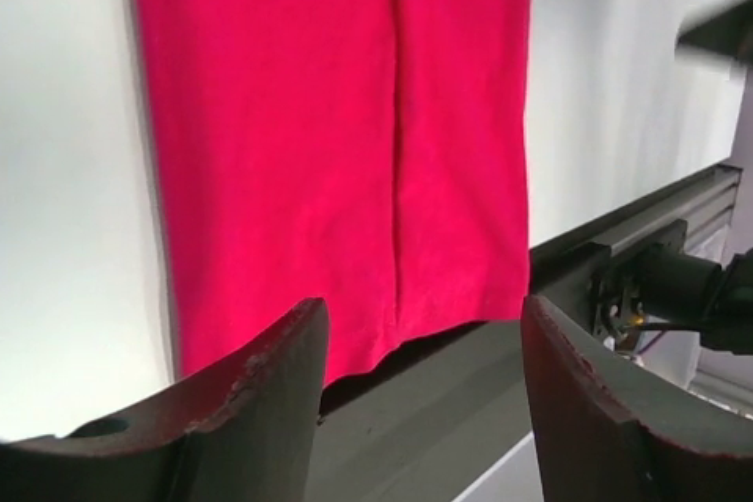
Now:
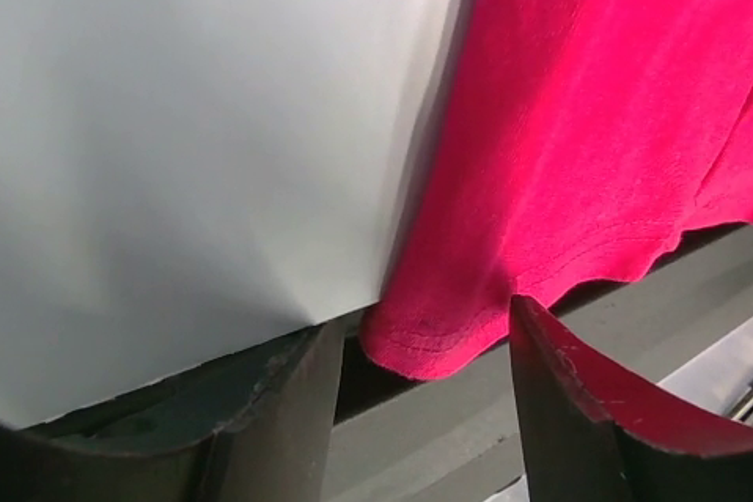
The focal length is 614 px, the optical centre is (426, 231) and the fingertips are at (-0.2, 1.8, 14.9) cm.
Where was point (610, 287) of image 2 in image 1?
[368, 382]
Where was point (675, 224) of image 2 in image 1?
[379, 330]
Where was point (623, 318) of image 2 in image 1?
[406, 407]
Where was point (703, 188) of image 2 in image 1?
[401, 304]
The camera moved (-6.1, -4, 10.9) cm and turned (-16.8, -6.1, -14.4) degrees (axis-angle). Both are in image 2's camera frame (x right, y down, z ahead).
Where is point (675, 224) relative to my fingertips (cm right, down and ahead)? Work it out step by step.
In image 1: (379, 330)
Lens distortion: small
Without the rotation = (379, 330) rotated by (16.8, 6.1, 14.4) degrees = (444, 144)
Disparity in x = 444 - 675 = -231 px
Pixels from centre = 444 - 426 = 18 px
Depth = (focal length · move right - pixels from centre · move ahead) / disparity = (614 · (-6.1) - 18 · 10.9) / (-231) = (-3745.4 - 196.2) / (-231) = -3941.6 / (-231) = 17.1 cm
Right of the camera = (x - centre x) · depth / focal length = (675 - 426) · 17.1 / 614 = 6.9 cm
Down from the camera = (y - centre y) · depth / focal length = (224 - 231) · 17.1 / 614 = -0.2 cm
Offset = (right, down, depth) - fingertips = (6.9, -0.2, 17.1) - (-0.2, 1.8, 14.9) = (7.1, -2.0, 2.2) cm
Between the fingers? no
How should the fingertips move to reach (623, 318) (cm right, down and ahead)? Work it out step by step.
In image 1: (406, 407)
Lens distortion: small
Without the rotation = (406, 407) rotated by (16.8, 6.1, 14.4) degrees = (451, 222)
Disparity in x = 451 - 623 = -172 px
Pixels from centre = 451 - 426 = 25 px
Depth = (focal length · move right - pixels from centre · move ahead) / disparity = (614 · (-6.1) - 25 · 10.9) / (-172) = (-3745.4 - 272.5) / (-172) = -4017.9 / (-172) = 23.4 cm
Right of the camera = (x - centre x) · depth / focal length = (623 - 426) · 23.4 / 614 = 7.5 cm
Down from the camera = (y - centre y) · depth / focal length = (318 - 231) · 23.4 / 614 = 3.3 cm
Offset = (right, down, depth) - fingertips = (7.5, 3.3, 23.4) - (-0.2, 1.8, 14.9) = (7.7, 1.5, 8.5) cm
Between the fingers? no
